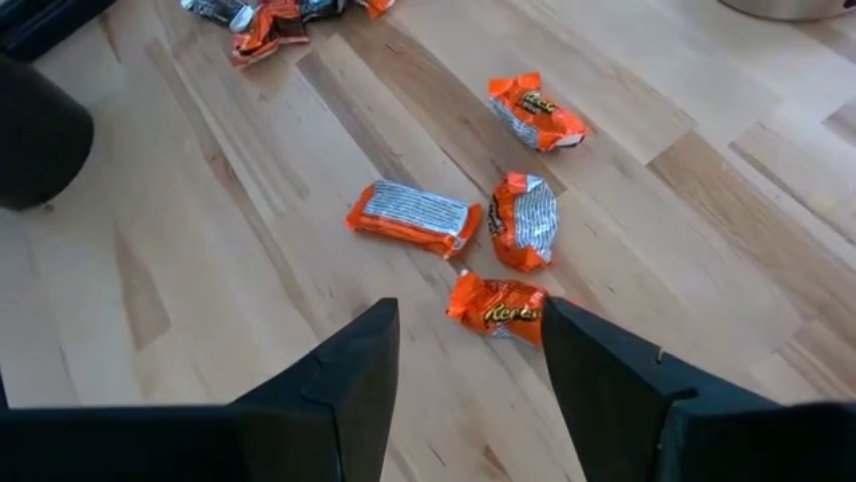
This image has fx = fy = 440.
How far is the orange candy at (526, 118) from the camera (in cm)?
26.4
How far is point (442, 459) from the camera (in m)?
0.239
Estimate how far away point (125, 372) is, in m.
0.300
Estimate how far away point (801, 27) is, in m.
0.275
